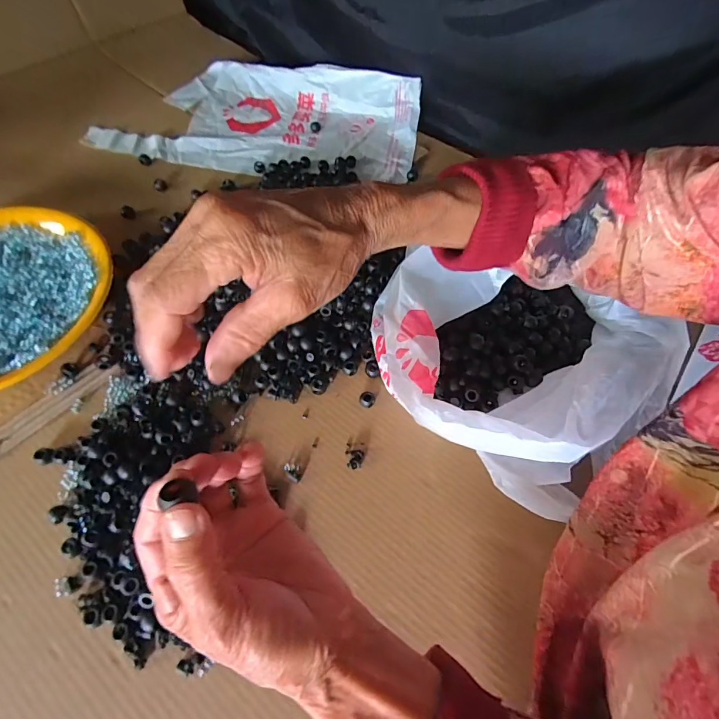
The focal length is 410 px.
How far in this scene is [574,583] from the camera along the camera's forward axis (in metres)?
0.32

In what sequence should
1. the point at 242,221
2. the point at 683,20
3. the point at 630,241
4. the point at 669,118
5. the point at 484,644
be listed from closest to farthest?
the point at 242,221
the point at 630,241
the point at 484,644
the point at 683,20
the point at 669,118

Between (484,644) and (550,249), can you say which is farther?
(484,644)

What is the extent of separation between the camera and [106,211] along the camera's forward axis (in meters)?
0.52

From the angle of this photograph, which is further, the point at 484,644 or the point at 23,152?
the point at 23,152

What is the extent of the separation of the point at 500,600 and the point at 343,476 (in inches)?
6.24

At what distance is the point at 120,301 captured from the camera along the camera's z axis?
0.45 meters

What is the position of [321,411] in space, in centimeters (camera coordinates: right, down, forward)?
(-3.8, 5.1, 40.4)

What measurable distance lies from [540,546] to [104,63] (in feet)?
3.02

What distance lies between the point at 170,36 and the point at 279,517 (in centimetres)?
93.4

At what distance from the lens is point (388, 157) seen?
1.979 feet

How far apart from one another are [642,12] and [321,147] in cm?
39.7

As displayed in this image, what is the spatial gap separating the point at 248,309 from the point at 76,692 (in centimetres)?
31.6

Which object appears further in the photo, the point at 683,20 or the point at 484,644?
the point at 683,20

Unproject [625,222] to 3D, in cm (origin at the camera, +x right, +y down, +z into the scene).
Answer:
(16.8, -8.6, 25.9)

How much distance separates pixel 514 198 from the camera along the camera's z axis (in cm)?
23.3

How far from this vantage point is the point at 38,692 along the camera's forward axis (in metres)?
0.29

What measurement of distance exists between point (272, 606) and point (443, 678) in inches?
4.36

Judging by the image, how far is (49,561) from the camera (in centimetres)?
33.0

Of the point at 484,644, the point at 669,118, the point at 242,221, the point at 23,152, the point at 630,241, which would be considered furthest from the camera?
the point at 23,152

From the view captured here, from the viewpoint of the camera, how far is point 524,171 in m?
0.24

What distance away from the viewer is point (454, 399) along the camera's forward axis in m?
0.36

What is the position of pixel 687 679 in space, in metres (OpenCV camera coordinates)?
(0.145, 0.142, 0.182)
